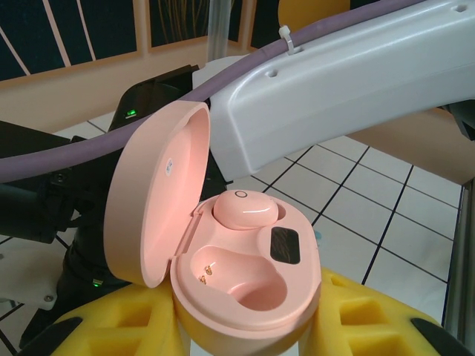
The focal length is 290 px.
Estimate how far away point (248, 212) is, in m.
0.091
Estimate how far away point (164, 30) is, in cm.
69.8
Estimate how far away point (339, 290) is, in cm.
7.2
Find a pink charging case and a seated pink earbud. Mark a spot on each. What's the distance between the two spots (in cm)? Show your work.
Pink charging case: pixel (246, 285), depth ≈ 7.8 cm
Seated pink earbud: pixel (240, 209), depth ≈ 9.1 cm
Offset in the image plane ≈ 1.9 cm
Depth offset = 9.1 − 7.8 = 1.3 cm
Distance = √(offset in the image plane² + depth offset²) = √(1.9² + 1.3²) = 2.3 cm
